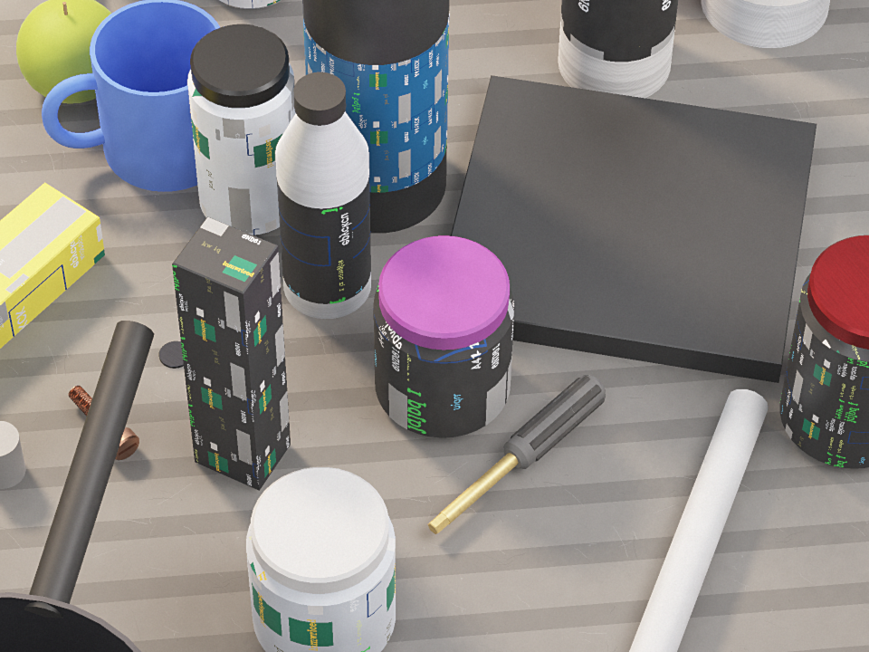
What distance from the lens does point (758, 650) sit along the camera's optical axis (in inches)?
58.07

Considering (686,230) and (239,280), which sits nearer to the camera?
(239,280)

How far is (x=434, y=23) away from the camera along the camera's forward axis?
5.040 ft

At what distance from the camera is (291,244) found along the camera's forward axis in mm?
1575

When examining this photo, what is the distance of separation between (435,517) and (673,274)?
0.229 metres

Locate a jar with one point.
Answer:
(443, 337)

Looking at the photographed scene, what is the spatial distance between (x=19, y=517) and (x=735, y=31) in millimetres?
593

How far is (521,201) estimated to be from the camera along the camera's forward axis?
1.652 metres

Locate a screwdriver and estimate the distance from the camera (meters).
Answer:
(531,441), 1.539 meters

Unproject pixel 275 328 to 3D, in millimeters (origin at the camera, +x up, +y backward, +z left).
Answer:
(-1, -1457, 89)

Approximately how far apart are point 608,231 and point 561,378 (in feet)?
0.353

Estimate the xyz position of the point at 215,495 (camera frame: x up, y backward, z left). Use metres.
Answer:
(-0.100, -1.537, 0.129)

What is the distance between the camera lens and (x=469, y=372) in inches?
59.44

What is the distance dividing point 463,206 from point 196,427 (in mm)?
244

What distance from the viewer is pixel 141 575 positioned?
1503mm

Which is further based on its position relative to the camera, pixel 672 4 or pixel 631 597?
pixel 672 4

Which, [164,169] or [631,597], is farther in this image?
[164,169]

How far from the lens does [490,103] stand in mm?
1703

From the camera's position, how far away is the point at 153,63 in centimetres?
170.3
